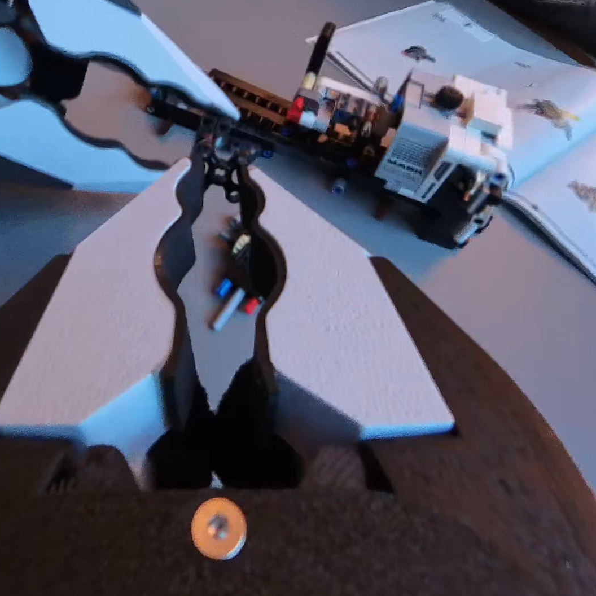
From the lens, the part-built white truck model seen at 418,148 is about 231 millimetres away.
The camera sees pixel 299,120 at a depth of 246 millimetres.
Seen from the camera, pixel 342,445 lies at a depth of 70 millimetres.
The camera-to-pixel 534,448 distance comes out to 72 millimetres.
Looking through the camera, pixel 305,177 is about 277 millimetres away.
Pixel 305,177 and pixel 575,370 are 172 millimetres apart.
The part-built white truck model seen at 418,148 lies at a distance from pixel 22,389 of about 213 millimetres.
